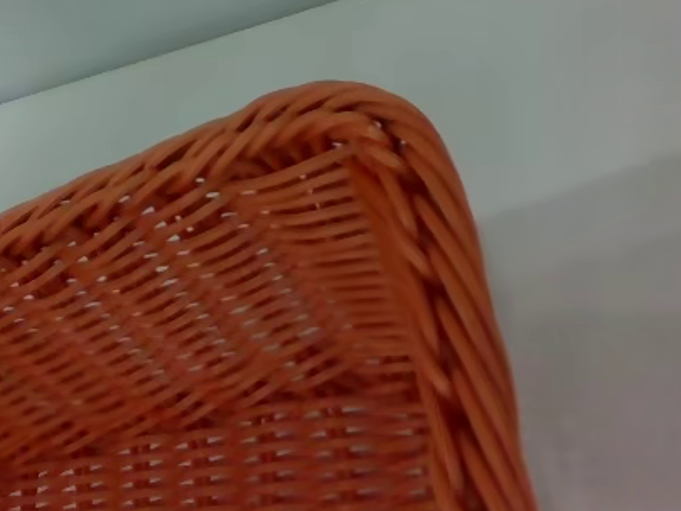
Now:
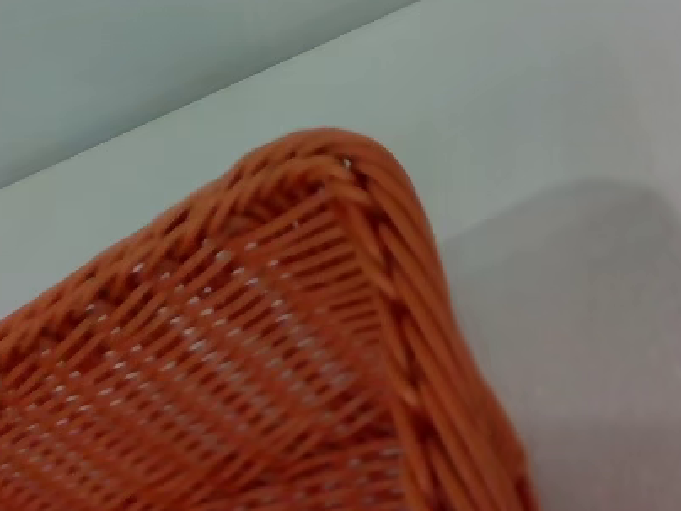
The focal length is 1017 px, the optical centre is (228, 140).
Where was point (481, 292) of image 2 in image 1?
[626, 240]
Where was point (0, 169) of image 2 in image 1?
[117, 49]
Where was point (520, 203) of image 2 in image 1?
[677, 153]
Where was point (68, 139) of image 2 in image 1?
[188, 27]
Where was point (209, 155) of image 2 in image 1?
[337, 62]
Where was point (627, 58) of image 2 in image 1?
out of view
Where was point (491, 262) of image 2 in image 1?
[640, 211]
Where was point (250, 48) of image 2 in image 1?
out of view
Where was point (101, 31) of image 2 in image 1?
out of view
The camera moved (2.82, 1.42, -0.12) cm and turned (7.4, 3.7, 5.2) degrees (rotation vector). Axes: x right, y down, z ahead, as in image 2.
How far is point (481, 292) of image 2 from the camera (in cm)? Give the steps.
Match in image 1: (626, 240)
Lens distortion: small
Without the rotation = (626, 240) rotated by (-7.4, -3.7, -5.2) degrees = (572, 337)
Disparity in x = 572 - 481 = 91 px
Pixels from centre = 572 - 228 = 344 px
Depth = (focal length * move right - pixels from centre * move ahead) / disparity = (1017 * 2.82 - 344 * (-0.12)) / 91 = (2867.94 - (-41.28)) / 91 = 2909.22 / 91 = 32.0 cm
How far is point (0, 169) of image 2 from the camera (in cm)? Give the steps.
Match in image 1: (117, 49)
Lens distortion: small
Without the rotation = (117, 49) rotated by (-7.4, -3.7, -5.2) degrees = (48, 194)
Disparity in x = 48 - 0 = 48 px
Pixels from centre = 48 - 228 = -180 px
Depth = (focal length * move right - pixels from centre * move ahead) / disparity = (1017 * 2.82 - (-180) * (-0.12)) / 48 = (2867.94 - 21.6) / 48 = 2846.34 / 48 = 59.3 cm
